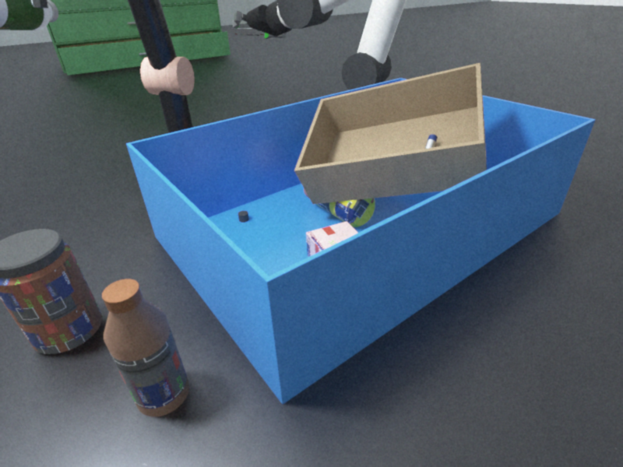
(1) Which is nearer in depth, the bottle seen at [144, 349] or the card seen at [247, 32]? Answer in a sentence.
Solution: That's the bottle.
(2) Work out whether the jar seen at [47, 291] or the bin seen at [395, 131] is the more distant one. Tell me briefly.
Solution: The bin.
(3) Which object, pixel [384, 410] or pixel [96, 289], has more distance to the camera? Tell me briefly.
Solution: Looks like pixel [96, 289].
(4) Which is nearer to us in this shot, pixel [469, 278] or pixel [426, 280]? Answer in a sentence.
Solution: Pixel [426, 280] is nearer the lens.
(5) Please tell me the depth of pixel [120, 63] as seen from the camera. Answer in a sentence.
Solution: It's about 188.0cm away.
